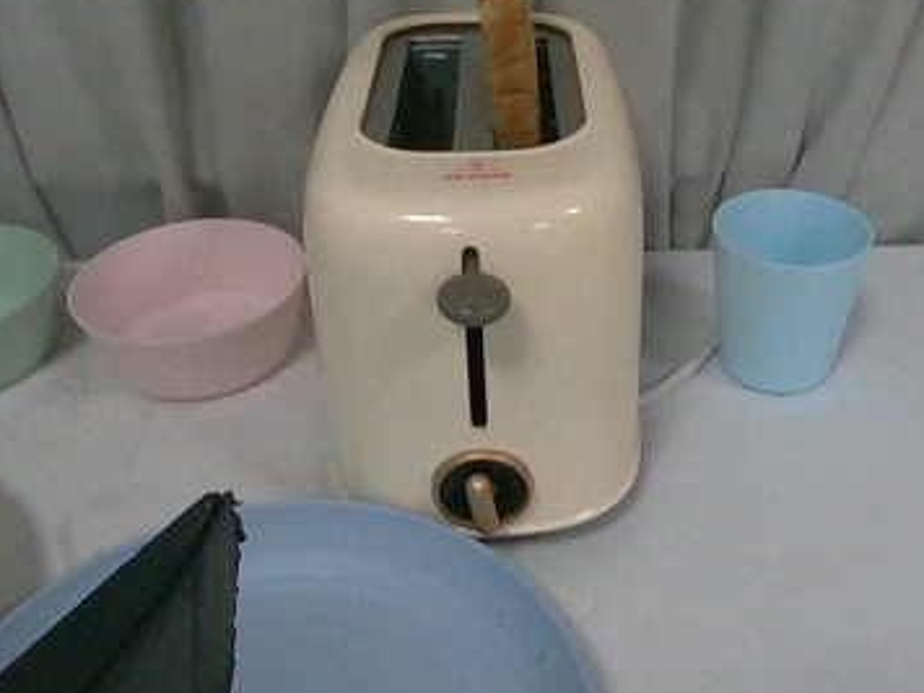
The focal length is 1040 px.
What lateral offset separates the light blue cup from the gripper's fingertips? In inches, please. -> 4.5 inches right
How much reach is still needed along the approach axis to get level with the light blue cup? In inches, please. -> 13.3 inches
